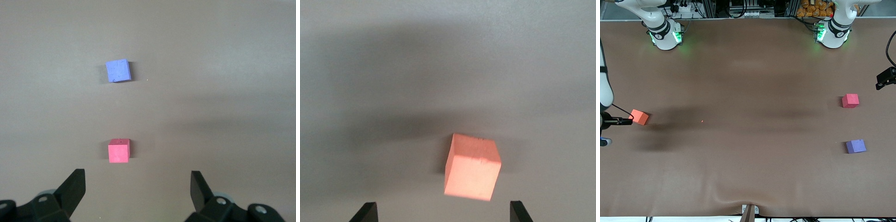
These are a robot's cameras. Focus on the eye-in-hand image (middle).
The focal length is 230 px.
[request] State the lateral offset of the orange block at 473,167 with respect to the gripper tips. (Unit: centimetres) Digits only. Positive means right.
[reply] +2.9
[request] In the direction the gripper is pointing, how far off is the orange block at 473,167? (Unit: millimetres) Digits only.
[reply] 113
